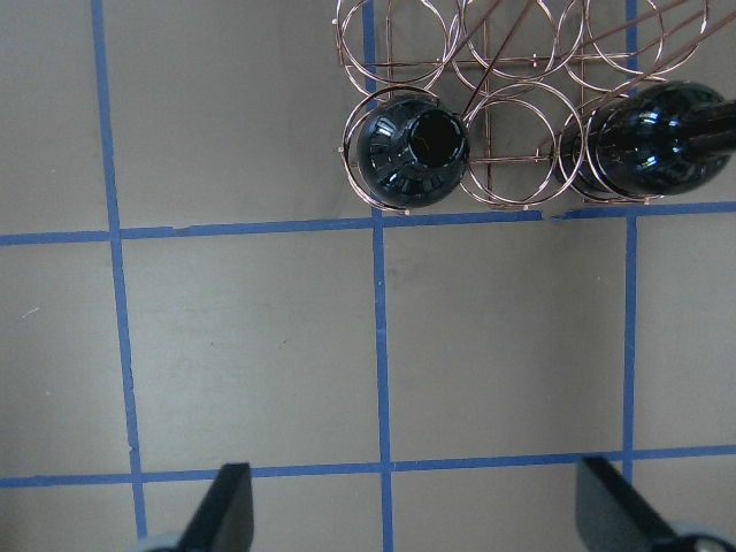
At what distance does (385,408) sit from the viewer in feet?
1.691

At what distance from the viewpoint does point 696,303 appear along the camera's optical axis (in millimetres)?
505

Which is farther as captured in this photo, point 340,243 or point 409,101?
point 340,243

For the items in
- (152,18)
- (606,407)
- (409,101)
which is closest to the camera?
(409,101)

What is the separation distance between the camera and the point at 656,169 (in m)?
0.327

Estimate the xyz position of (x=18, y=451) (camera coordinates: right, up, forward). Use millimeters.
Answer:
(-349, -176, 518)

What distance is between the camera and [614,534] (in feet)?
0.397

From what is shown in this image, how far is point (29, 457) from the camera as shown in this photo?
1.700ft

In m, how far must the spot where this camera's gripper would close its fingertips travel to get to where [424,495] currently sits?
0.402

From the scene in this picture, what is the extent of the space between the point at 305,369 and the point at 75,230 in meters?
0.250

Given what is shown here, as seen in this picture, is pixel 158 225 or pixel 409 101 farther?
pixel 158 225

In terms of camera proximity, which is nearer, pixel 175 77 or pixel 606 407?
pixel 175 77

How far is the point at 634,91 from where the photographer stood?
1.580 ft

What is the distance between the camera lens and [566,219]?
0.495 meters

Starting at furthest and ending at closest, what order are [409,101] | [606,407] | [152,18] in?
[606,407], [152,18], [409,101]

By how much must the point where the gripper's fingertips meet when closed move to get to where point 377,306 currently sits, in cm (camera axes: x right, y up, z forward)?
(-0.8, 2.8, 34.4)

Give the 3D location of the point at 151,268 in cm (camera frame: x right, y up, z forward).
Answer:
(-21.0, 0.4, 49.8)

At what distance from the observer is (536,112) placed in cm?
44.6

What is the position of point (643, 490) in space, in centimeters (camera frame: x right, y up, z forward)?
(26.7, -21.7, 52.7)

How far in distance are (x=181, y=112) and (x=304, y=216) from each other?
0.476 feet

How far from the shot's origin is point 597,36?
478 mm

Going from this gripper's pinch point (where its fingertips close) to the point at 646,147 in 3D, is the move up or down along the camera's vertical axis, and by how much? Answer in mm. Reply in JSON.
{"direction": "up", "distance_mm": 137}

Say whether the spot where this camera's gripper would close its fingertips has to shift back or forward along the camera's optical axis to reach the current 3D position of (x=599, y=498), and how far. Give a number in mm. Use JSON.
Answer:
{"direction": "back", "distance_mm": 30}

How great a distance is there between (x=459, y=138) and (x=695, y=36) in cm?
38.4

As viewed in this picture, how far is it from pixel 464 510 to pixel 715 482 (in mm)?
253

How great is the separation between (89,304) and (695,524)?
2.081 feet

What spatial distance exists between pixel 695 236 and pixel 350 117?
340 millimetres
